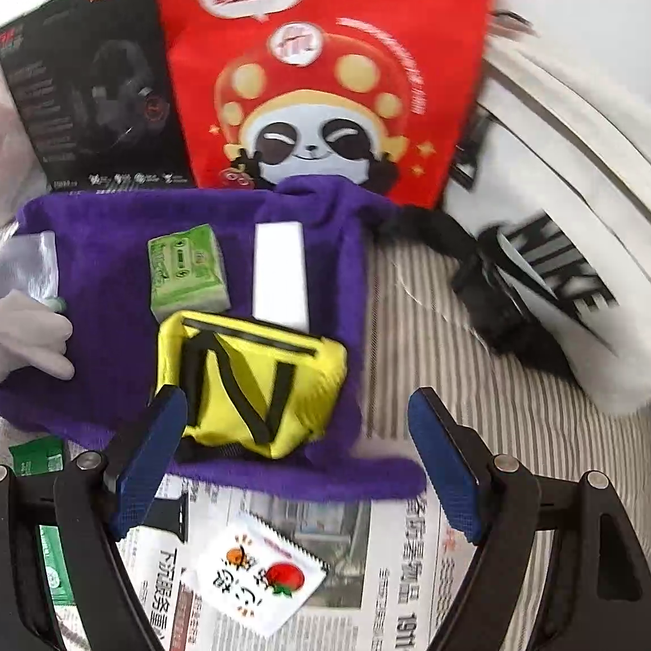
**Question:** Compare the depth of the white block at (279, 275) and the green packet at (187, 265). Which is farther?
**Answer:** green packet

